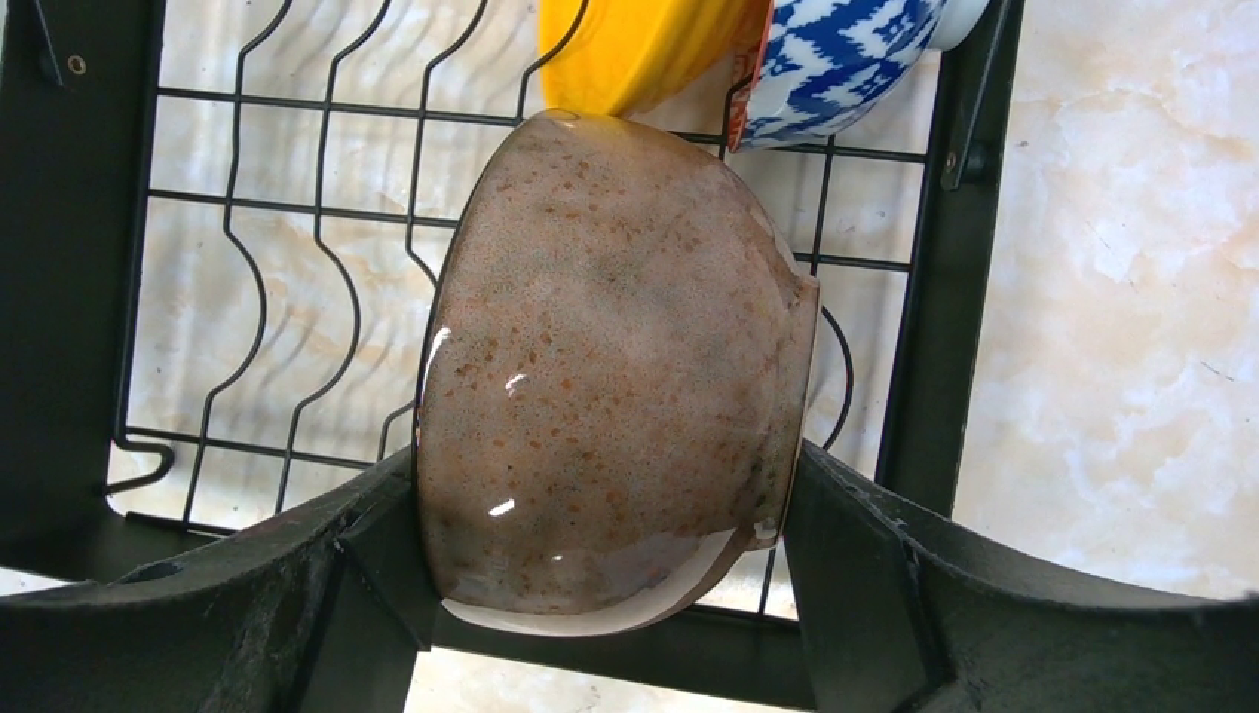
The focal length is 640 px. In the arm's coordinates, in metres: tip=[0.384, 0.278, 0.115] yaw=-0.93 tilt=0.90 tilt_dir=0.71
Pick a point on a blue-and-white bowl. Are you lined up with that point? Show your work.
Blue-and-white bowl: at (839, 60)
Going straight down, the gripper lands at: (612, 449)
Gap right in the image ≈ 0.052 m
Gap up in the image ≈ 0.088 m
Image right, in the arm's axes = (cos(yaw), sin(yaw)) = (cos(-0.93), sin(-0.93)) = (0.598, -0.802)
Image up, in the arm's axes = (-sin(yaw), cos(yaw)) = (0.802, 0.598)
Move = gap right × image right + gap up × image up = 0.052 × (0.598, -0.802) + 0.088 × (0.802, 0.598) = (0.102, 0.011) m
Target = tip + move = (0.384, 0.278) + (0.102, 0.011) = (0.486, 0.289) m
Length of the move = √(0.102² + 0.011²) = 0.103 m
Lined up (within 0.02 m)? 0.103 ≥ 0.02, so no
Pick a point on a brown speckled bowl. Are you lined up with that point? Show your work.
Brown speckled bowl: at (618, 373)
Going straight down, the gripper lands at: (612, 449)
Gap right in the image ≈ 0.005 m
Gap up in the image ≈ 0.017 m
Image right, in the arm's axes = (cos(yaw), sin(yaw)) = (cos(-0.93), sin(-0.93)) = (0.598, -0.802)
Image up, in the arm's axes = (-sin(yaw), cos(yaw)) = (0.802, 0.598)
Move = gap right × image right + gap up × image up = 0.005 × (0.598, -0.802) + 0.017 × (0.802, 0.598) = (0.017, 0.006) m
Target = tip + move = (0.384, 0.278) + (0.017, 0.006) = (0.401, 0.284) m
Length of the move = √(0.017² + 0.006²) = 0.018 m
Lined up (within 0.02 m)? 0.018 < 0.02, so yes
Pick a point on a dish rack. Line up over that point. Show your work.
Dish rack: at (952, 297)
Going straight down, the gripper lands at: (612, 449)
Gap right in the image ≈ 0.093 m
Gap up in the image ≈ 0.039 m
Image right, in the arm's axes = (cos(yaw), sin(yaw)) = (cos(-0.93), sin(-0.93)) = (0.598, -0.802)
Image up, in the arm's axes = (-sin(yaw), cos(yaw)) = (0.802, 0.598)
Move = gap right × image right + gap up × image up = 0.093 × (0.598, -0.802) + 0.039 × (0.802, 0.598) = (0.087, -0.051) m
Target = tip + move = (0.384, 0.278) + (0.087, -0.051) = (0.471, 0.227) m
Length of the move = √(0.087² + (-0.051)²) = 0.101 m
Lined up to begin with (within 0.02 m)? 0.101 ≥ 0.02, so no
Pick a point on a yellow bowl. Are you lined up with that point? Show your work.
Yellow bowl: at (646, 45)
Going straight down, the gripper lands at: (612, 449)
Gap right in the image ≈ 0.008 m
Gap up in the image ≈ 0.090 m
Image right, in the arm's axes = (cos(yaw), sin(yaw)) = (cos(-0.93), sin(-0.93)) = (0.598, -0.802)
Image up, in the arm's axes = (-sin(yaw), cos(yaw)) = (0.802, 0.598)
Move = gap right × image right + gap up × image up = 0.008 × (0.598, -0.802) + 0.090 × (0.802, 0.598) = (0.077, 0.047) m
Target = tip + move = (0.384, 0.278) + (0.077, 0.047) = (0.461, 0.325) m
Length of the move = √(0.077² + 0.047²) = 0.090 m
Lined up (within 0.02 m)? 0.090 ≥ 0.02, so no
